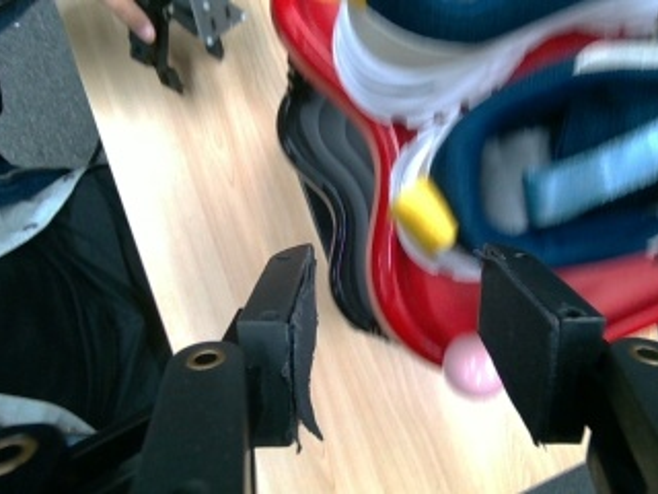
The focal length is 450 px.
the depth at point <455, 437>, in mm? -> 545 millimetres.
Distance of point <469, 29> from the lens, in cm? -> 17.0 centimetres.
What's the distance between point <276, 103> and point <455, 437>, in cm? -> 46.8 centimetres.
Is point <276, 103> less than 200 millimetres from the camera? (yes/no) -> No.
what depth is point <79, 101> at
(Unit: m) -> 1.264 metres.
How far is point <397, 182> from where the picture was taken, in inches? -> 8.7 inches.
